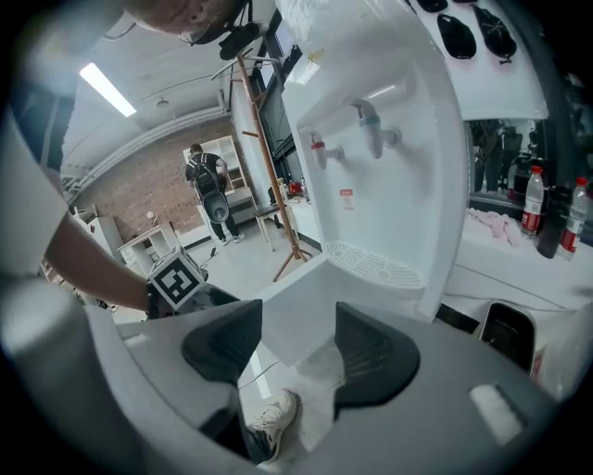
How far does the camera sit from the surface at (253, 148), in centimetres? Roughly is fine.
Estimated at 188 cm.
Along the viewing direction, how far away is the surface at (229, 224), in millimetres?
1938 mm, roughly.
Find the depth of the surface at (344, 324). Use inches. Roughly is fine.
Roughly 3 in from the viewpoint.
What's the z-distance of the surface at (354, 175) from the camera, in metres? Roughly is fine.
Close to 0.23 m.
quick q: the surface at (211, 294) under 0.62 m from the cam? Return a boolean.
True
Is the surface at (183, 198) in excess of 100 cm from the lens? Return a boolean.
True
